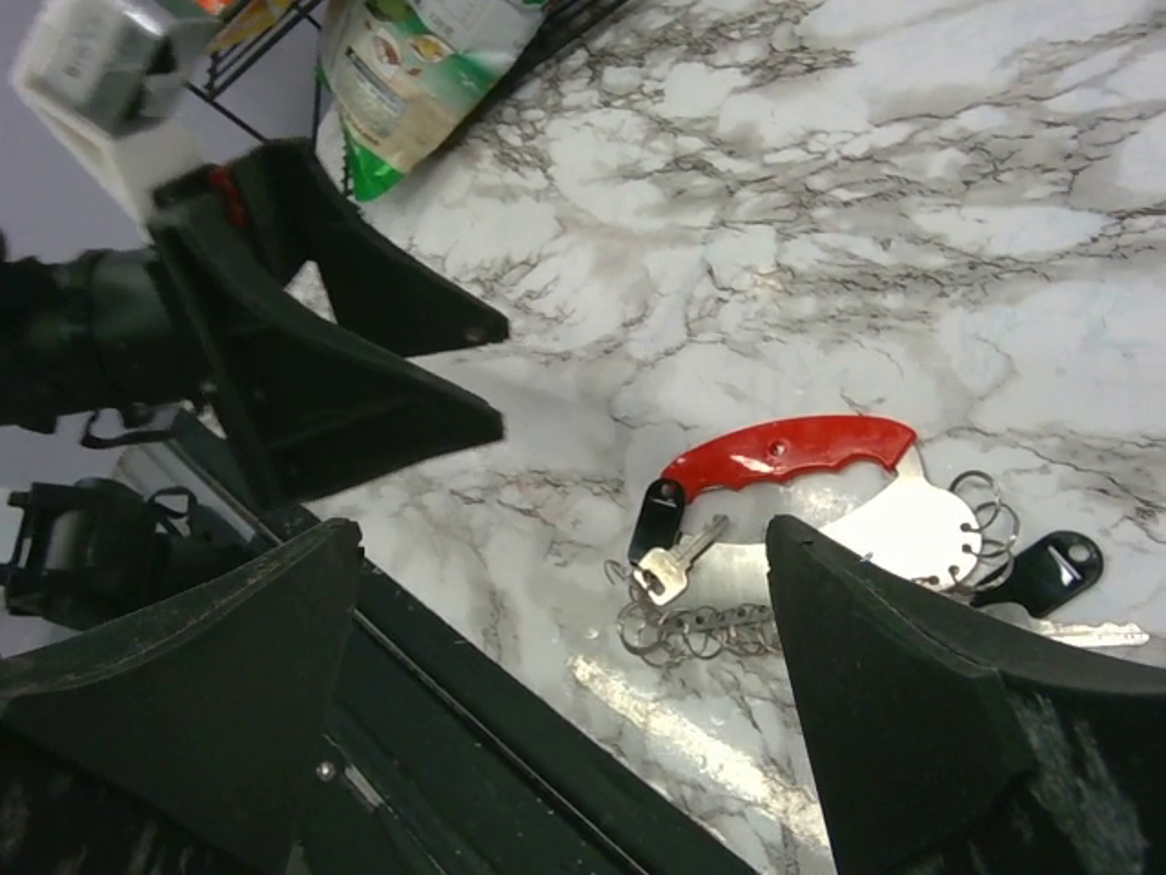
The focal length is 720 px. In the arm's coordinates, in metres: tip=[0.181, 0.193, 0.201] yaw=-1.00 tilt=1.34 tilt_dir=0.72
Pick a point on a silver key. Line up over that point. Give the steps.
Silver key: at (662, 573)
Where the gripper would land: (824, 649)
Gap right in the image ≈ -0.071 m
Gap up in the image ≈ 0.041 m
Image right, in the arm's axes = (cos(yaw), sin(yaw)) = (cos(-1.00), sin(-1.00)) = (0.540, -0.841)
Image up, in the arm's axes = (-sin(yaw), cos(yaw)) = (0.841, 0.540)
Move = gap right · image right + gap up · image up = -0.071 · (0.540, -0.841) + 0.041 · (0.841, 0.540) = (-0.004, 0.082) m
Target = tip + move = (0.181, 0.193) + (-0.004, 0.082) = (0.177, 0.275) m
Distance to move = √((-0.004)² + 0.082²) = 0.082 m
Lined up to begin with (within 0.02 m)? 0.082 ≥ 0.02, so no
